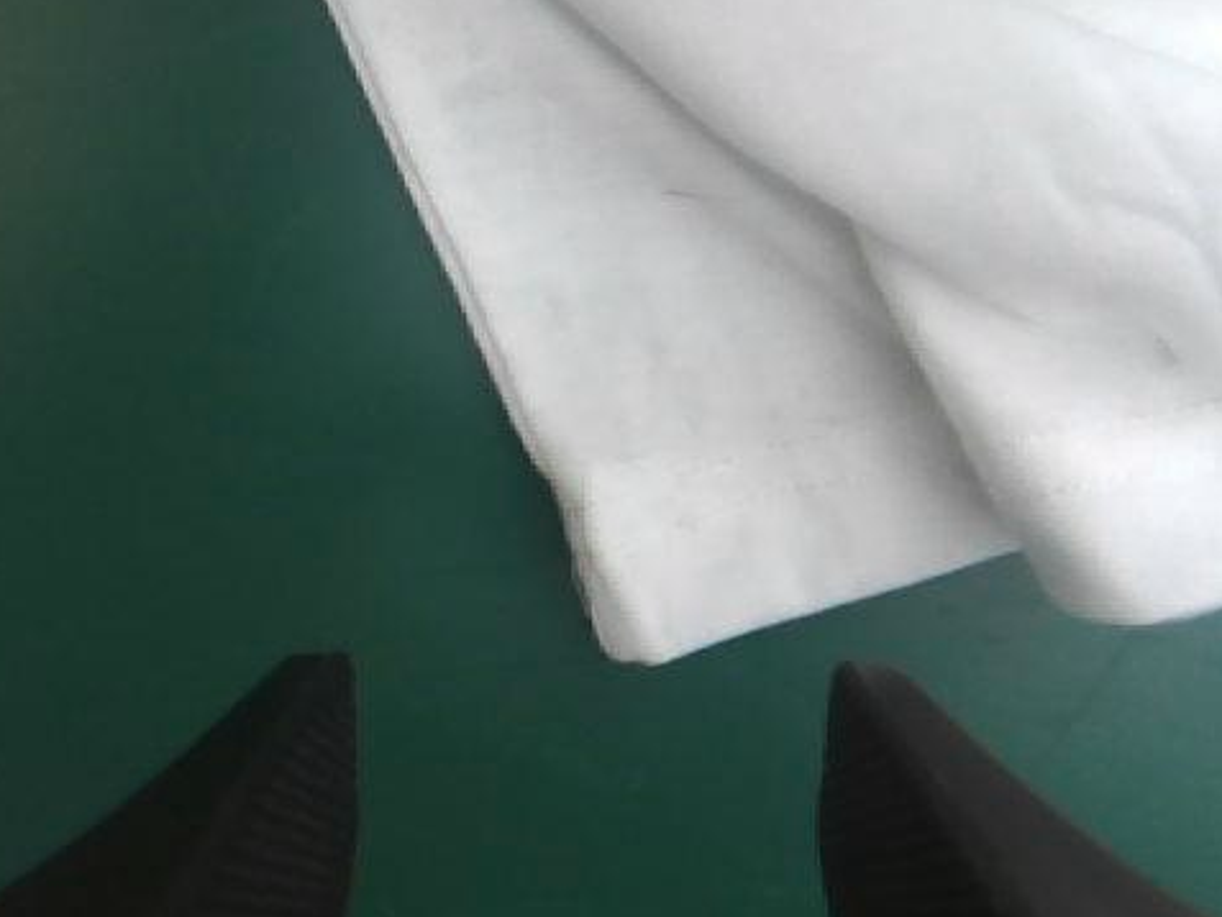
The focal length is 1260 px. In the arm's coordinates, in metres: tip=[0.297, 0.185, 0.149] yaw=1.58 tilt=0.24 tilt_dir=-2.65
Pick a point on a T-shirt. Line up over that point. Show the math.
T-shirt: pixel (631, 592)
Where the gripper would land: (630, 591)
Offset right in the picture: about 0.001 m
Offset up in the picture: about 0.000 m
Picture right, in the arm's axes = (cos(yaw), sin(yaw)) = (cos(1.58), sin(1.58)) = (-0.009, 1.000)
Picture up, in the arm's axes = (-sin(yaw), cos(yaw)) = (-1.000, -0.009)
Move = offset right * picture right + offset up * picture up = 0.001 * (-0.009, 1.000) + 0.000 * (-1.000, -0.009) = (0.000, 0.001) m
New position = tip + move = (0.297, 0.185) + (0.000, 0.001) = (0.297, 0.186) m
Distance to move = sqrt(0.000^2 + 0.001^2) = 0.001 m
Lined up to begin with (within 0.02 m)? 0.001 < 0.02, so yes
